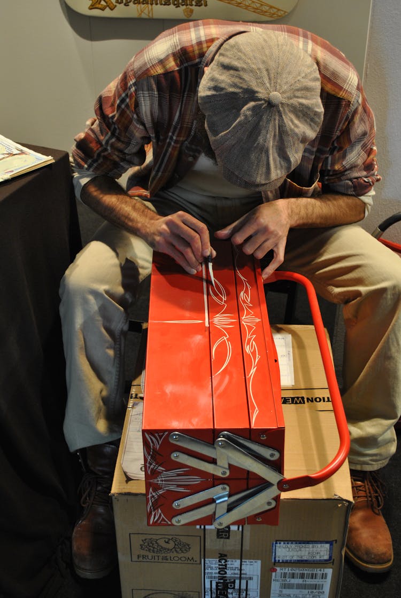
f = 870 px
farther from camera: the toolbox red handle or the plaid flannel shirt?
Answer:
plaid flannel shirt
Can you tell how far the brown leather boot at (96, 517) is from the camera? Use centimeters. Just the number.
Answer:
169
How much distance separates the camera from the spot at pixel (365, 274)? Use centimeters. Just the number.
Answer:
164
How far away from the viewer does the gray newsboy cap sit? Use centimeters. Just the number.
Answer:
138
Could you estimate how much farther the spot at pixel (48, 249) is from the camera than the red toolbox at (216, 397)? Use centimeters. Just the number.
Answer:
42
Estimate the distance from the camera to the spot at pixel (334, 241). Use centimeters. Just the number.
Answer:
171
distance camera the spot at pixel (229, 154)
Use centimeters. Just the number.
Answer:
142
